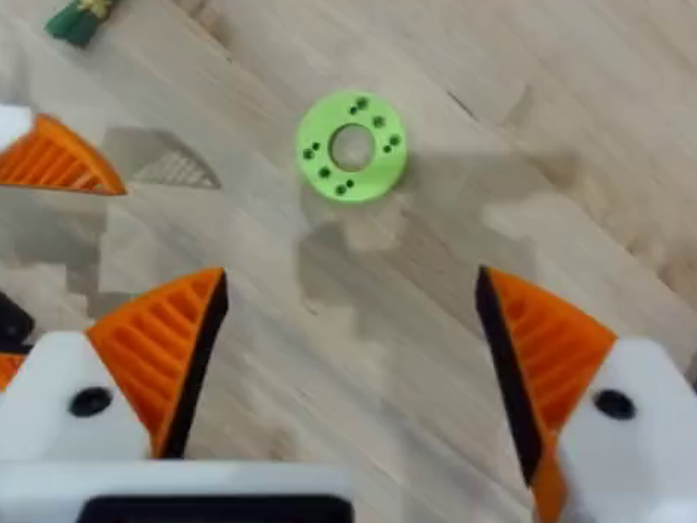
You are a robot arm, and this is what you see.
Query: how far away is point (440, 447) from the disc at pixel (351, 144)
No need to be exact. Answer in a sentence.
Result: distance from the disc at pixel (351, 144) to point (440, 447) is roughly 277mm
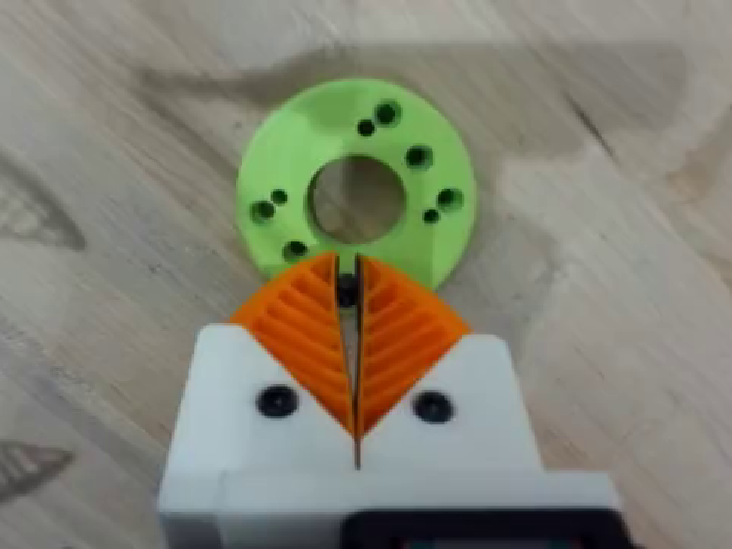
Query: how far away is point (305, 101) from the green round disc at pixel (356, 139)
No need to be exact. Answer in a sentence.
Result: distance from the green round disc at pixel (356, 139) to point (305, 101) is roughly 23mm
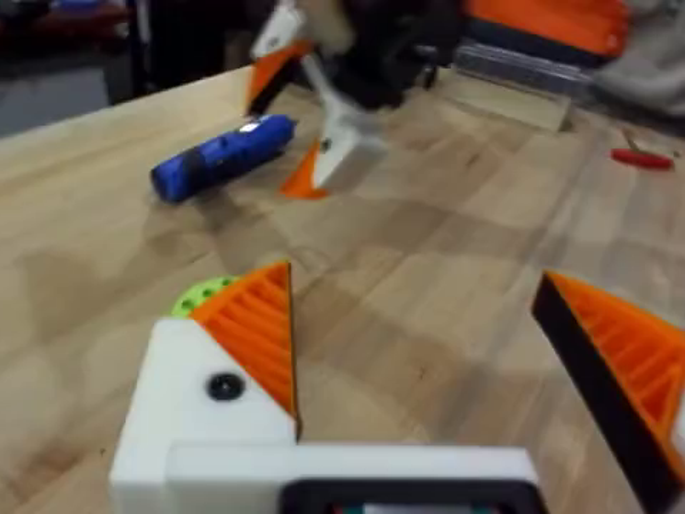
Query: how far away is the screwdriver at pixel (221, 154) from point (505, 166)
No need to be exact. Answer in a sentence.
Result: distance from point (505, 166) to the screwdriver at pixel (221, 154) is roughly 373mm
